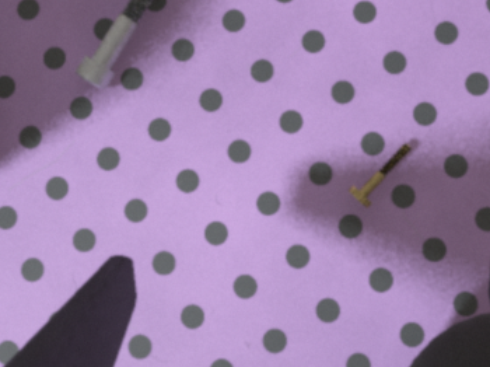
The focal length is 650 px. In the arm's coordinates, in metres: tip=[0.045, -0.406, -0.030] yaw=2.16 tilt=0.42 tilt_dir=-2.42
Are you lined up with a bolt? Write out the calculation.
Bolt: at (378, 177)
Going straight down, the gripper lands at: (323, 254)
Gap right in the image ≈ 0.015 m
Gap up in the image ≈ 0.021 m
Image right, in the arm's axes = (cos(yaw), sin(yaw)) = (cos(2.16), sin(2.16)) = (-0.556, 0.831)
Image up, in the arm's axes = (-sin(yaw), cos(yaw)) = (-0.831, -0.556)
Move = gap right × image right + gap up × image up = 0.015 × (-0.556, 0.831) + 0.021 × (-0.831, -0.556) = (-0.026, 0.001) m
New position = tip + move = (0.045, -0.406) + (-0.026, 0.001) = (0.019, -0.405) m
Distance to move = √((-0.026)² + 0.001²) = 0.026 m
Lined up (within 0.02 m)? 0.026 ≥ 0.02, so no
